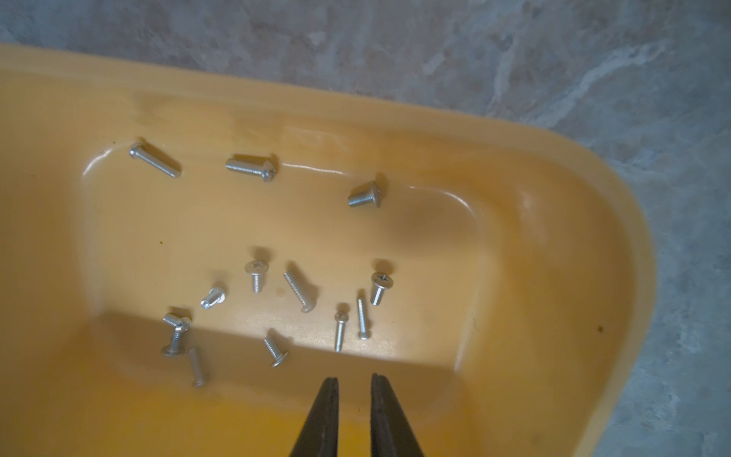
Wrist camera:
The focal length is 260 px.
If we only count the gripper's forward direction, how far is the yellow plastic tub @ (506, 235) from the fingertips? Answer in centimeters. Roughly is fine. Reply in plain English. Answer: Along where the gripper points, the separation between its tips and the yellow plastic tub @ (506, 235) is 5 centimeters.
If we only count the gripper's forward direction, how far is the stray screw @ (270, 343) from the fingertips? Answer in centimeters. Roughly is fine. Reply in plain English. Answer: Along where the gripper points, the separation between its tips and the stray screw @ (270, 343) is 5 centimeters.
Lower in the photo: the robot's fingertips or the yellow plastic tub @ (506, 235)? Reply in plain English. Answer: In the photo, the robot's fingertips appear lower than the yellow plastic tub @ (506, 235).
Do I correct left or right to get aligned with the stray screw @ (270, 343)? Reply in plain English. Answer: The stray screw @ (270, 343) lies to the gripper's left.
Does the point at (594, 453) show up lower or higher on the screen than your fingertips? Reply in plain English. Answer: The point at (594, 453) is lower in the picture.
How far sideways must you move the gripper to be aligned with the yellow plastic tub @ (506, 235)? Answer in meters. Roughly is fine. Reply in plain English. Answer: Taken left-right from the claw, the yellow plastic tub @ (506, 235) is located 0.07 meters to the right.
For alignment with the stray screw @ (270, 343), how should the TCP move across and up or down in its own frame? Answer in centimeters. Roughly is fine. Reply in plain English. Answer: Aligning the claw with the stray screw @ (270, 343) in the gripper's own frame takes 5 centimeters to the left and 3 centimeters down.
